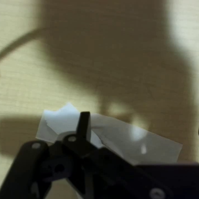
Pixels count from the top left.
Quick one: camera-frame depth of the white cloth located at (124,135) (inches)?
9.5 inches
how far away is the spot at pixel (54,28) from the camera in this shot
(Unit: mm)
240 millimetres
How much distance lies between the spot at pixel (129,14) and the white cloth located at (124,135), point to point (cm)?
14.4 centimetres
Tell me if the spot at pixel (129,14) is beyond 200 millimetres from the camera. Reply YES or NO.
YES
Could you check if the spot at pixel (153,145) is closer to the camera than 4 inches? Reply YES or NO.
NO
